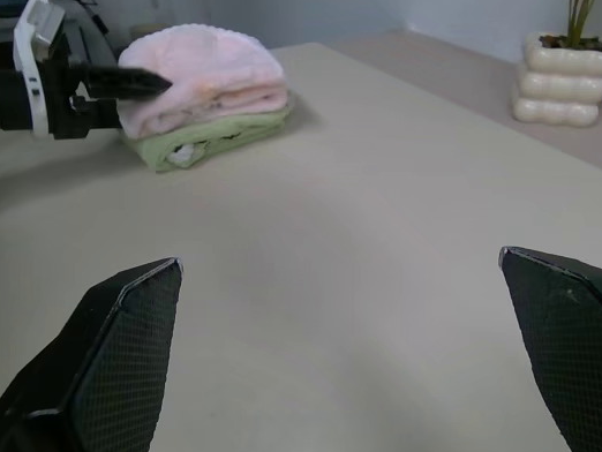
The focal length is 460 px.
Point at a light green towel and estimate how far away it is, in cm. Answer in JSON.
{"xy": [189, 145], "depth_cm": 42.9}
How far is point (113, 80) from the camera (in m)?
0.38
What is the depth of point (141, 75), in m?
0.40
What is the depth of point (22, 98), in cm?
35.9
